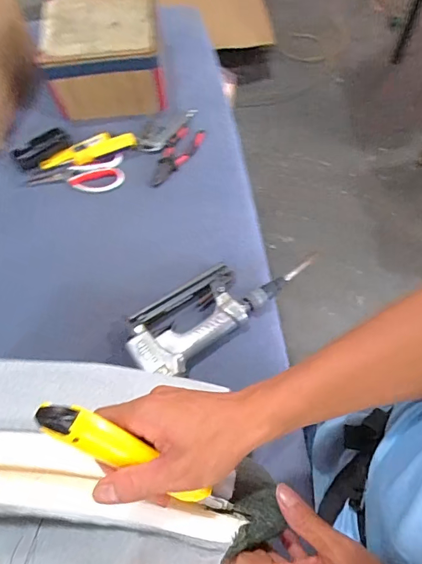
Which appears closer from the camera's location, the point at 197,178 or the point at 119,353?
the point at 119,353

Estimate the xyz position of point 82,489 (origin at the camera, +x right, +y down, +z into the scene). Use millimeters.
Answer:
(-104, 168, 319)

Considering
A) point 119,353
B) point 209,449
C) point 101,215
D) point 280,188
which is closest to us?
point 209,449

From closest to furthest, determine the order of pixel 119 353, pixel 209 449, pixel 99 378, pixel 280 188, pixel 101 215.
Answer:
1. pixel 209 449
2. pixel 99 378
3. pixel 119 353
4. pixel 101 215
5. pixel 280 188

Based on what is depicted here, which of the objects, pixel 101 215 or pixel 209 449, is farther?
pixel 101 215

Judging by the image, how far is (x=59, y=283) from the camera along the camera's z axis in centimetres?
63.0

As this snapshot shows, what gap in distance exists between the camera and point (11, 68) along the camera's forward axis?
0.73 meters

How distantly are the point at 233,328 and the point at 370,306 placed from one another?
973mm

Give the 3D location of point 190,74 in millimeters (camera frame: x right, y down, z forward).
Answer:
(-44, -438, 815)

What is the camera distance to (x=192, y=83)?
2.657 feet

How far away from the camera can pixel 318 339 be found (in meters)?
1.39

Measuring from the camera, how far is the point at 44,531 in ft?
1.11

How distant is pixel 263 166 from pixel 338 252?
0.47 metres

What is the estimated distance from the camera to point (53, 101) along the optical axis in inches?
29.34

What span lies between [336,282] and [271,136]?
2.233ft

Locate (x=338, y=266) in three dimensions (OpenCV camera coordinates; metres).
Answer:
(0.498, -0.060, 1.525)

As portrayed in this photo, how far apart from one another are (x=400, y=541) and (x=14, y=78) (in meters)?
0.89

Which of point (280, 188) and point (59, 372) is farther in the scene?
point (280, 188)

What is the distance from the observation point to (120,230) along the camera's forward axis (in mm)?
657

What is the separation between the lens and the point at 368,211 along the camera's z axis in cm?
160.7

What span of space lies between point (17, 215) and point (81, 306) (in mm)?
202

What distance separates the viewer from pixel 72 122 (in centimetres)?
77.2

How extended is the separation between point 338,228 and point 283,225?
0.23 m
